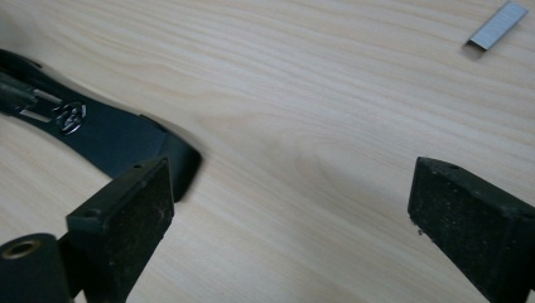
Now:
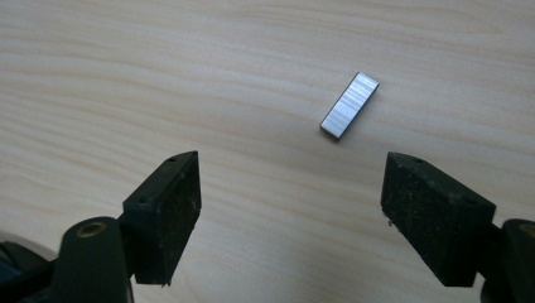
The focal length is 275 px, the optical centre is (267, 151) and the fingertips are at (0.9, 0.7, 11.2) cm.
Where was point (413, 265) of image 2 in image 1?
out of view
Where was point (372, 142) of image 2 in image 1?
[510, 61]
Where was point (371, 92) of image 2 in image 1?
[515, 21]
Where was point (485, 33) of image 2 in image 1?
out of view
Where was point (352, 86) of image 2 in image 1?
[498, 15]
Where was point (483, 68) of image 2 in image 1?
out of view
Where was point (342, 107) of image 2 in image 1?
[486, 32]
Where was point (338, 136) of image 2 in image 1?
[485, 49]
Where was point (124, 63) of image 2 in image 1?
out of view
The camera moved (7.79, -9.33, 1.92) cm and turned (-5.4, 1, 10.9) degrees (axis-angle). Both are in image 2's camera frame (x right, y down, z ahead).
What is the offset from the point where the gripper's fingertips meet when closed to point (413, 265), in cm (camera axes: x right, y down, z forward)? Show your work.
In image 1: out of view, so can't triangulate
Depth by eye ~ 13.5 cm
Right of the camera = (x - centre x) * depth / focal length = (413 - 267) * 13.5 / 275 = 7.2 cm
Down from the camera = (y - centre y) * depth / focal length = (265 - 151) * 13.5 / 275 = 5.6 cm
From the fingertips = (right, down, depth) - fingertips = (7.2, 5.6, 13.5) - (0.9, 0.7, 11.2) = (6.3, 4.9, 2.3) cm
Would closing now pinch that exact spot? no
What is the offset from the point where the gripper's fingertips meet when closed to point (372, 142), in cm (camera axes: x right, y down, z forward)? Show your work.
In image 1: (510, 61)
Lens distortion: small
Corrected for the turn = (510, 61) rotated by (5.4, -1, -10.9) degrees = (488, -13)
Shift in y = -13 - 142 = -155 px
Pixels from centre = -13 - 151 = -164 px
Depth = (focal length * move down - pixels from centre * move ahead) / shift = (275 * (-9.33) - (-164) * 1.92) / (-155) = (-2565.75 - (-314.88)) / (-155) = -2250.87 / (-155) = 14.5 cm
Right of the camera = (x - centre x) * depth / focal length = (372 - 267) * 14.5 / 275 = 5.5 cm
Down from the camera = (y - centre y) * depth / focal length = (142 - 151) * 14.5 / 275 = -0.5 cm
From the fingertips = (right, down, depth) - fingertips = (5.5, -0.5, 14.5) - (0.9, 0.7, 11.2) = (4.6, -1.2, 3.3) cm
Would closing now pinch that exact spot? no
